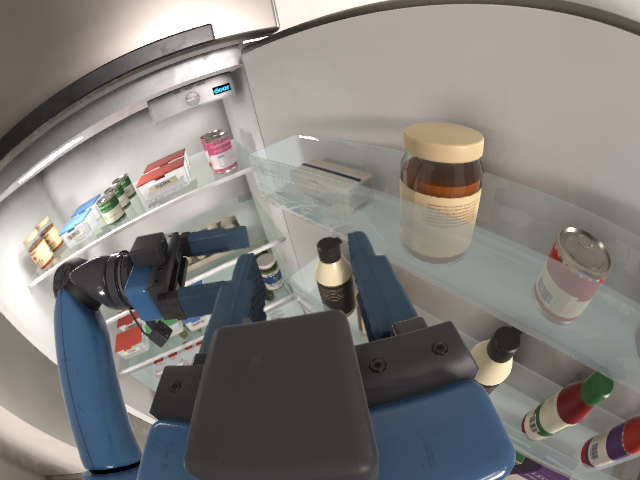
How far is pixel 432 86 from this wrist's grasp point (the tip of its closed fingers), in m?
0.198

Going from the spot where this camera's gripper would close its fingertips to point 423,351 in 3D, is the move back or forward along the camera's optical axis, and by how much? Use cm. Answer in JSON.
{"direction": "back", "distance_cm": 9.5}

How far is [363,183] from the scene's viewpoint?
0.296 metres

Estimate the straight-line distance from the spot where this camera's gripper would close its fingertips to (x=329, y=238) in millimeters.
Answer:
262

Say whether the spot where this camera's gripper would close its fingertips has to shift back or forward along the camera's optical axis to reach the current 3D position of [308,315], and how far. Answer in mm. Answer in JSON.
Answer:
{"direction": "back", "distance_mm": 103}

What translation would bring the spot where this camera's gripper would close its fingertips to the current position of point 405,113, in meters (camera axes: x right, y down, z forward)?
(0.097, -0.144, 0.082)

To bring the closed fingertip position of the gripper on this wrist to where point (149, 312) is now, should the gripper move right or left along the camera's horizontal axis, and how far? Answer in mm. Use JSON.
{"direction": "left", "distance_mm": 164}

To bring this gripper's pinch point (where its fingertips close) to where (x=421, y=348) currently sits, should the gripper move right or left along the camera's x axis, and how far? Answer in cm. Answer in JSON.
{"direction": "right", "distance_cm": 3.7}

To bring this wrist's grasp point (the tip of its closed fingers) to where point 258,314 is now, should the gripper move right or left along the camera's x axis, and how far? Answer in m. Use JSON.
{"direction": "left", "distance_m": 0.024}

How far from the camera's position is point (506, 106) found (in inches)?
6.26

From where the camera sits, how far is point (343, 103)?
0.955ft

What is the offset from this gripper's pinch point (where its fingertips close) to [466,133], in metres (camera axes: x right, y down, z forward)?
(0.123, -0.096, 0.013)

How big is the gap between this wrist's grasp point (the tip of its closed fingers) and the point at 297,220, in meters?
0.399

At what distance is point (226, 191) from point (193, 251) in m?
0.888

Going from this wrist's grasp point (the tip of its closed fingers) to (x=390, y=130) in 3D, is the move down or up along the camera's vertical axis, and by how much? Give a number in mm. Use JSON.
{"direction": "up", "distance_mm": 134}

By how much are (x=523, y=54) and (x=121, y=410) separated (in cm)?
48.4

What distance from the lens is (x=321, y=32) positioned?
24.4 centimetres

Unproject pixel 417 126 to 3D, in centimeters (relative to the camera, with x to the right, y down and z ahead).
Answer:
(8.1, -9.4, 19.4)

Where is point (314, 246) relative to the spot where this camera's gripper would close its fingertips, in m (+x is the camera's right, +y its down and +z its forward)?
(-0.002, 0.000, 0.400)

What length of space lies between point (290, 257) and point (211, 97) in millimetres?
580
